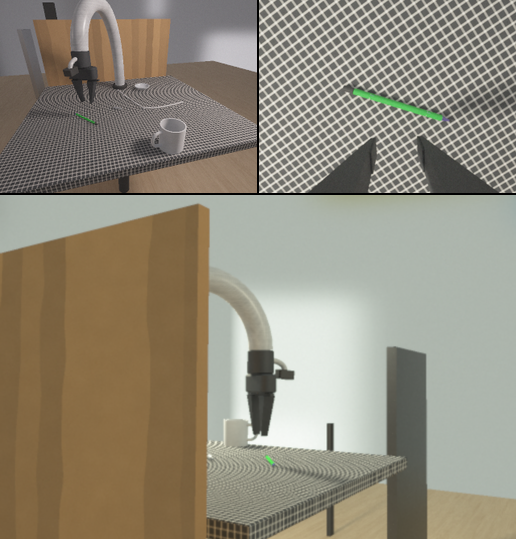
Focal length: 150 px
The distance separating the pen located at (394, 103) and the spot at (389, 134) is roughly 44 mm.
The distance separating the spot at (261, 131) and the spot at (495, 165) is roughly 317 mm.
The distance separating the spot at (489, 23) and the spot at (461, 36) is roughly 37 mm.
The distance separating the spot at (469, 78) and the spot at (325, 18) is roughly 194 mm.
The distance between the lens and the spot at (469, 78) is 188 mm.
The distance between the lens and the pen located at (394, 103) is 189 mm.
